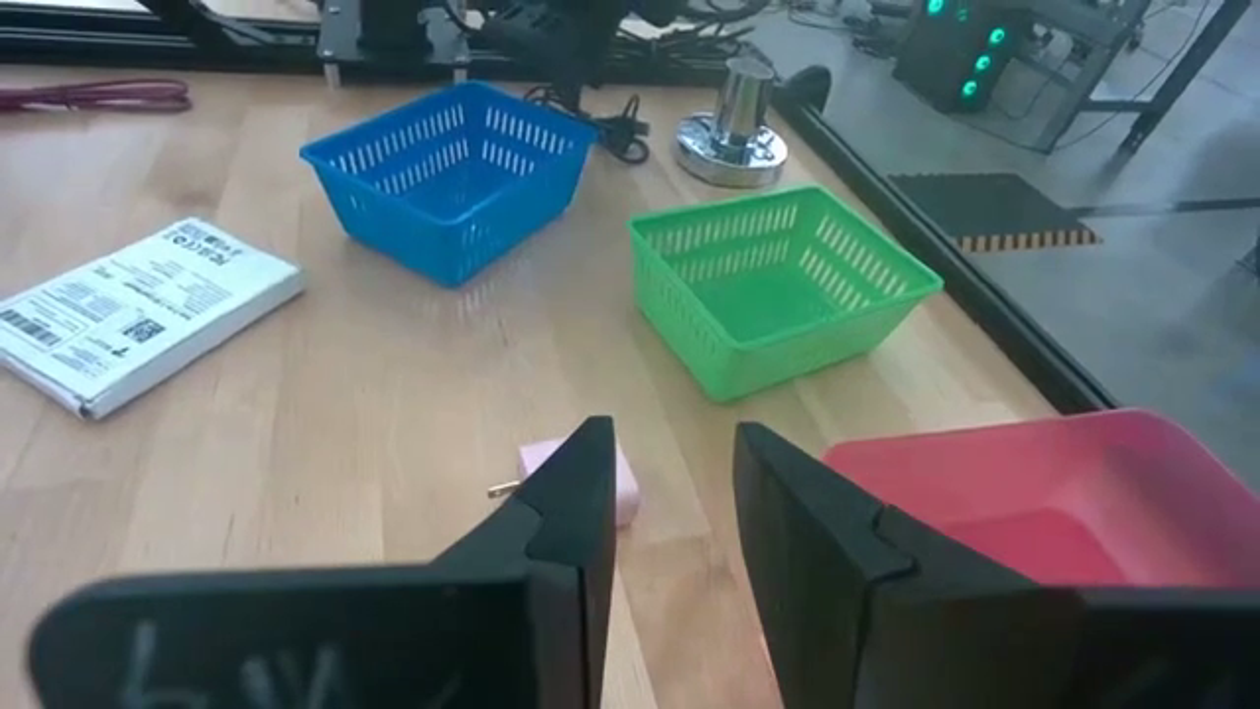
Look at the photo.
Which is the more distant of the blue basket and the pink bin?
The blue basket is deeper.
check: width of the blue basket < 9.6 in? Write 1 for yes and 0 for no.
1
